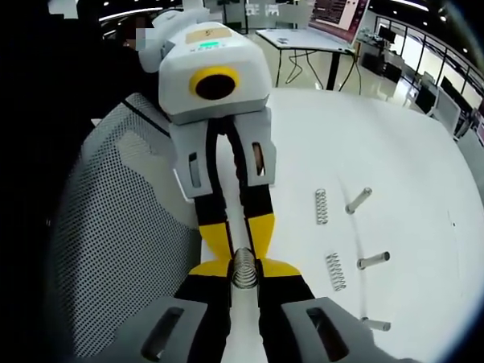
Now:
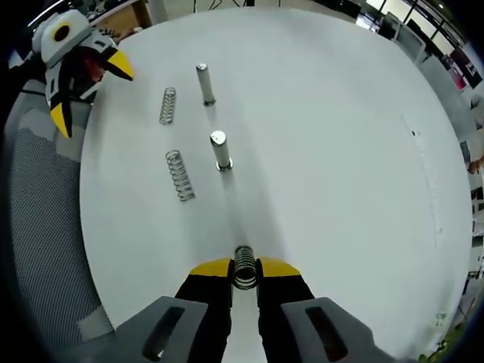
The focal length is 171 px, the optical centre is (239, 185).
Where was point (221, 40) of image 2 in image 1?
[340, 138]
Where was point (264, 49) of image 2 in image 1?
[373, 158]
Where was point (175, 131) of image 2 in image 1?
[326, 234]
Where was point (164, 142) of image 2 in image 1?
[318, 243]
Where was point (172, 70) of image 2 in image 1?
[309, 163]
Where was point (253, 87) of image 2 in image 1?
[373, 201]
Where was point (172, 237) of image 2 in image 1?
hidden
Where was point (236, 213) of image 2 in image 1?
[362, 300]
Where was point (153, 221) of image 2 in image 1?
hidden
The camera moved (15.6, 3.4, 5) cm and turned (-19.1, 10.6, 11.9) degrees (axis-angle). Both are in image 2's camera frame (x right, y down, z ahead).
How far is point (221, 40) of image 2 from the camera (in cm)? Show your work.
Match in image 1: (340, 138)
Lens distortion: too large to triangulate
Depth ~ 22.8 cm
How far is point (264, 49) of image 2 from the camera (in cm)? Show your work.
Match in image 1: (373, 158)
Lens distortion: too large to triangulate
Depth ~ 22.1 cm
